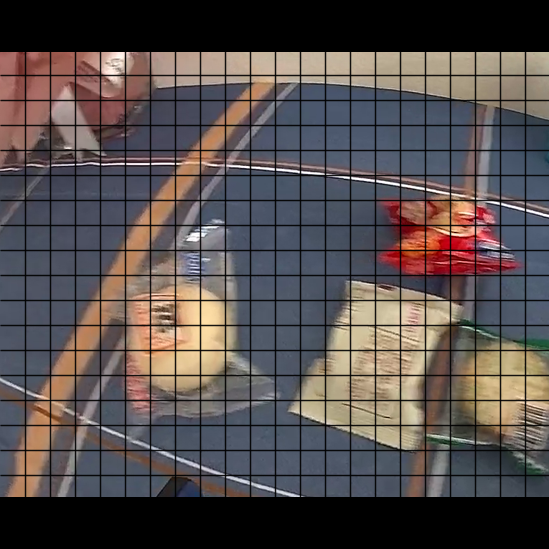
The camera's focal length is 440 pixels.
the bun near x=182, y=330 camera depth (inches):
8
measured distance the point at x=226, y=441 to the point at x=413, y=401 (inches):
4
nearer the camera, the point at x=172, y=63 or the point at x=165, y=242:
point at x=165, y=242
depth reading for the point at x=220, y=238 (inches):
10
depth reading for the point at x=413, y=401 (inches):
8
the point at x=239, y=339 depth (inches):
10
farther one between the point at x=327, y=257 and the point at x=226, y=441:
point at x=327, y=257
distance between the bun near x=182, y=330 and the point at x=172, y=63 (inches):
15
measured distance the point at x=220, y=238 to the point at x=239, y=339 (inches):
2
